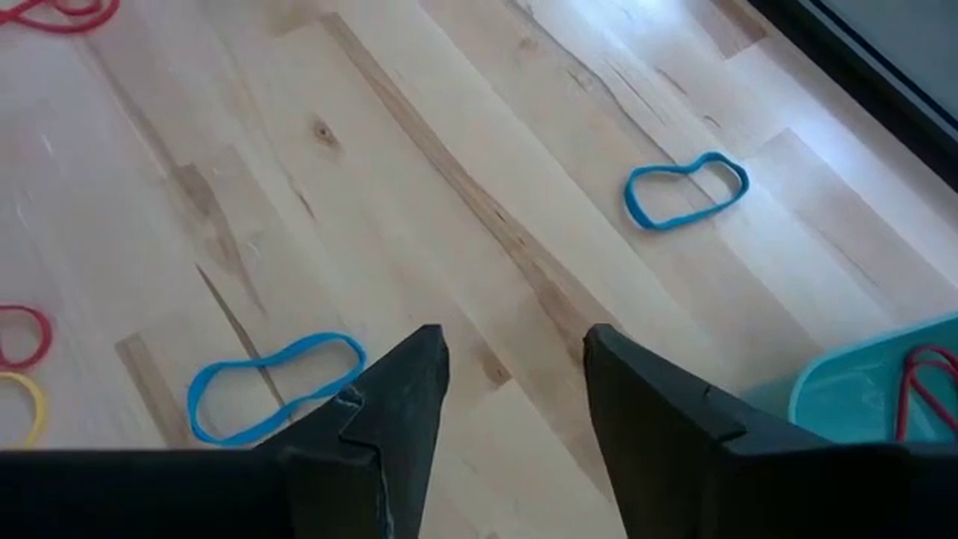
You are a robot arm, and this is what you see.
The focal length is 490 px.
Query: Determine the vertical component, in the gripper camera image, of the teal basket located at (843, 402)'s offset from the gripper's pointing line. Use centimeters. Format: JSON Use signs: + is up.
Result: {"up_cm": -8.2}
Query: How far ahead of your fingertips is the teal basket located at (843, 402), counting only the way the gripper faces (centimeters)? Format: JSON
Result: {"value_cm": 9.2}
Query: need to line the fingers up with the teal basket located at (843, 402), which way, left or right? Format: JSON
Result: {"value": "right"}
